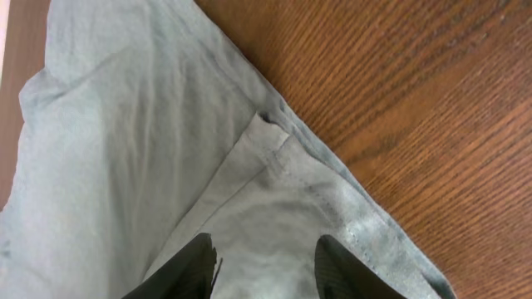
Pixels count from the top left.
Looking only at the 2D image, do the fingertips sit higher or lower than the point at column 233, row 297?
higher
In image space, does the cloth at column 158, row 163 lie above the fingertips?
yes
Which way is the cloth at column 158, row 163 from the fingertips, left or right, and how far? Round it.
8 cm left
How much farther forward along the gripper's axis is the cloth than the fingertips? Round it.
11 cm
